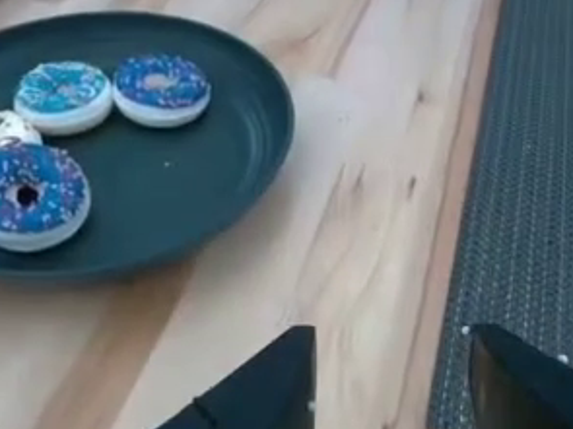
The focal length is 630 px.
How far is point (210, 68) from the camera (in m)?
0.346
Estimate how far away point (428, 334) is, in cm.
25.6
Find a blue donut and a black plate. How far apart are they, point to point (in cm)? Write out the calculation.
Blue donut: pixel (162, 82), depth ≈ 32.5 cm
Black plate: pixel (177, 179), depth ≈ 30.1 cm
Gap in the image plane ≈ 5.5 cm
Depth gap = 32.5 − 30.1 = 2.4 cm
Total distance = √(gap in the image plane² + depth gap²) = √(5.5² + 2.4²) = 6.0 cm
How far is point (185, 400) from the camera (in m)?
0.231
